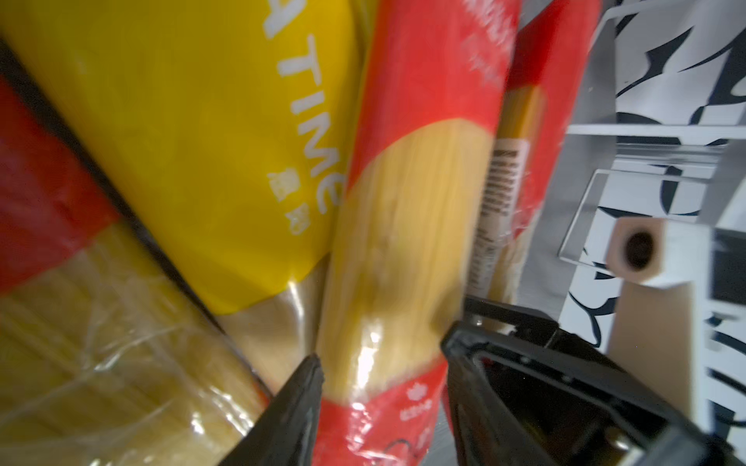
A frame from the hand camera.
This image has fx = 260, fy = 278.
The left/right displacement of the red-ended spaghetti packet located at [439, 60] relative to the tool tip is 2 centimeters to the right.
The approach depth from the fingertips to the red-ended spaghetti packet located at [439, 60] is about 4 centimeters.
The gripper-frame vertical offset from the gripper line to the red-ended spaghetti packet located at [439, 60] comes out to 9 centimeters up.
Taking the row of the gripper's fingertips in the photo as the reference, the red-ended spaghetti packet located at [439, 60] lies above it.
